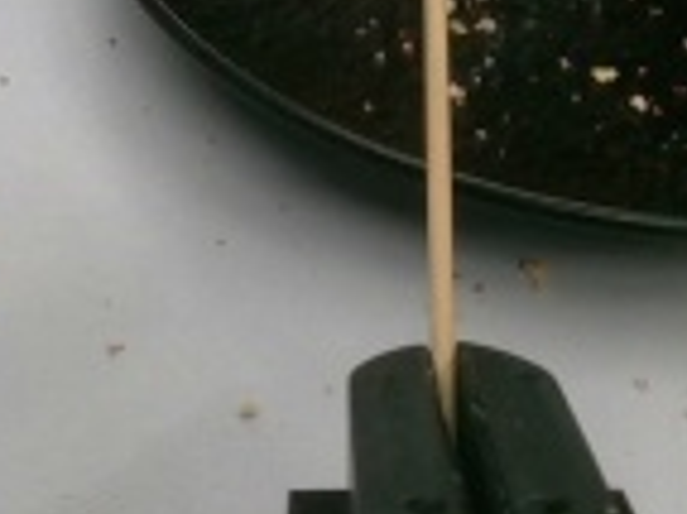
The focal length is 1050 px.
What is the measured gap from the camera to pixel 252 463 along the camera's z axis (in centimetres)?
15.3

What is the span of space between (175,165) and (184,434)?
0.191 feet

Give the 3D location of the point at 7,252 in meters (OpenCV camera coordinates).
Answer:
(-0.057, -0.001, 0.176)

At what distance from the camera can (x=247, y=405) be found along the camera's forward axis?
0.522 ft

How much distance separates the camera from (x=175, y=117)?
7.96 inches

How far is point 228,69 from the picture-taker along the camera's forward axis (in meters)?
0.18

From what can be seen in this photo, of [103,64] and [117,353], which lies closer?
[117,353]

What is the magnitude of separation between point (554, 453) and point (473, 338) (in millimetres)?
89

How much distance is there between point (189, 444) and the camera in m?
0.15

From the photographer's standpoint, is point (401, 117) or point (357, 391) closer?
point (357, 391)

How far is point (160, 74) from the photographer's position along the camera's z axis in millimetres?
210

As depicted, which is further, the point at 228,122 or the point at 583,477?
the point at 228,122

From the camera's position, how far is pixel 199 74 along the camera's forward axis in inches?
8.32

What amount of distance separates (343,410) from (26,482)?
0.05 meters

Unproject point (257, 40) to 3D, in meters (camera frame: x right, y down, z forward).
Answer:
(-0.015, -0.037, 0.187)

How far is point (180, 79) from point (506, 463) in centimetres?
14.5

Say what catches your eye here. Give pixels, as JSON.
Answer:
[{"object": "thin wooden skewer", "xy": [434, 160]}]

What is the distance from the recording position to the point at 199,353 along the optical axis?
16.5cm
